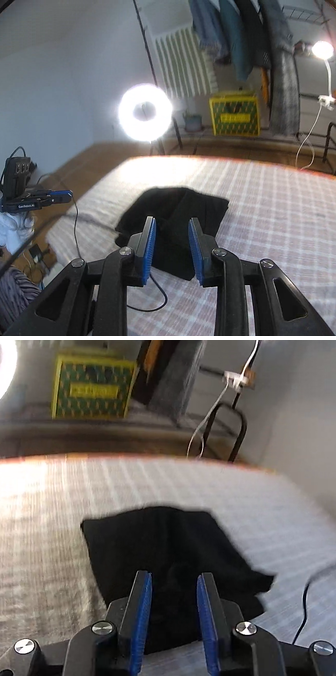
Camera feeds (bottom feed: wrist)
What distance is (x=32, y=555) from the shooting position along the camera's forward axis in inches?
15.41

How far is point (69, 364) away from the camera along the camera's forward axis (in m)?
0.92

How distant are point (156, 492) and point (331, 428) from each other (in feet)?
4.38

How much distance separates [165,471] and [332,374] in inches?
54.60

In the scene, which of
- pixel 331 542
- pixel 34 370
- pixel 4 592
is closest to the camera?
pixel 4 592

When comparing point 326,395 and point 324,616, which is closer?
point 324,616

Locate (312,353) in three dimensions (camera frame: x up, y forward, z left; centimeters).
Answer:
(106.6, 130.5, -97.2)

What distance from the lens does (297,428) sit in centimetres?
154.4

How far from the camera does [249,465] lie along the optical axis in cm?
195.8

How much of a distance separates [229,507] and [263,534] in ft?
0.39

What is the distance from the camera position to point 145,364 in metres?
1.05

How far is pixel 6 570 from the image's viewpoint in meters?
0.35

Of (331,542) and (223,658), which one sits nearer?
(223,658)

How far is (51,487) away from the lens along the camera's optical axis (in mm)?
537

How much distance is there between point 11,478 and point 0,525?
0.16m

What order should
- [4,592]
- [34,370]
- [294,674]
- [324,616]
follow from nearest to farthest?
1. [294,674]
2. [4,592]
3. [324,616]
4. [34,370]

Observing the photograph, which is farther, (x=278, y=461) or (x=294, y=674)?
(x=278, y=461)

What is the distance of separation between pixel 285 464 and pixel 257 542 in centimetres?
130.4

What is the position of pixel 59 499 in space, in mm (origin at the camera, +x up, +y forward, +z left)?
(21, 517, 231)

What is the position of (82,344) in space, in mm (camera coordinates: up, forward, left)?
(733, 932, 381)

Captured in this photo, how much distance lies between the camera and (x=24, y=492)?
49.9 cm

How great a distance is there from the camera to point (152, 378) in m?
1.05

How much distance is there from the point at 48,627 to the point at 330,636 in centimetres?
52.5
